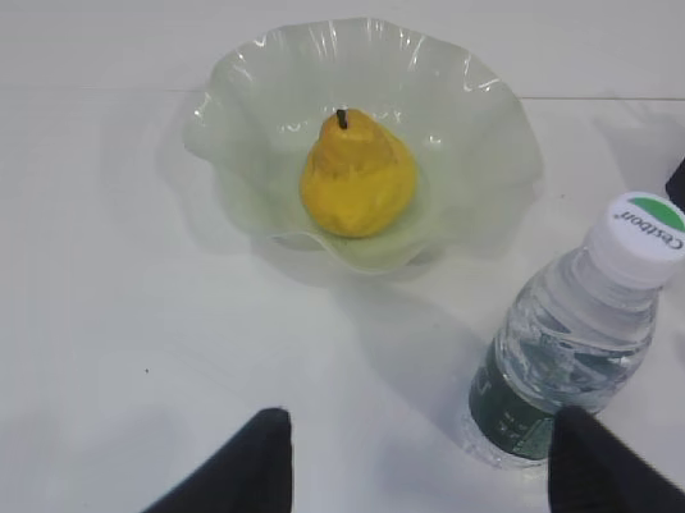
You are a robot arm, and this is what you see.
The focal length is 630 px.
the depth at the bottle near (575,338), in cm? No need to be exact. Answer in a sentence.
The distance between the lens and the bottle near (575,338) is 24 cm.
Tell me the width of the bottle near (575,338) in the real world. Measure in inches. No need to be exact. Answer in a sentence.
The real width of the bottle near (575,338) is roughly 2 in.
